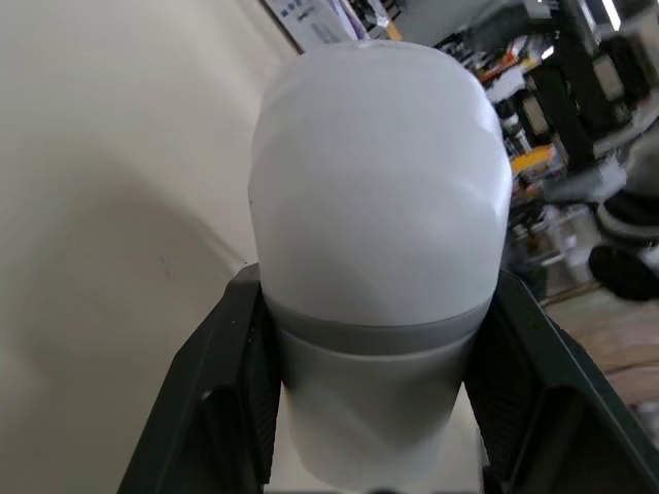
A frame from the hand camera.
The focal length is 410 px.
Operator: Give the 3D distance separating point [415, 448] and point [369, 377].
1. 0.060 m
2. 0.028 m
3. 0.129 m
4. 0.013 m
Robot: 2. 0.028 m
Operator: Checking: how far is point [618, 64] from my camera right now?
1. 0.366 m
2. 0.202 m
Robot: 2. 0.202 m
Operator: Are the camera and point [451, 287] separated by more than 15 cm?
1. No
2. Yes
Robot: 1. No
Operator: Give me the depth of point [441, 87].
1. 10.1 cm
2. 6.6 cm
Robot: 2. 6.6 cm
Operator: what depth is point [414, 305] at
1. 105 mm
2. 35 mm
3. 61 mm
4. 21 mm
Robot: 3. 61 mm
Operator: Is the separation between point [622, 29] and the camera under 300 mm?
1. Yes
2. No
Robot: 1. Yes
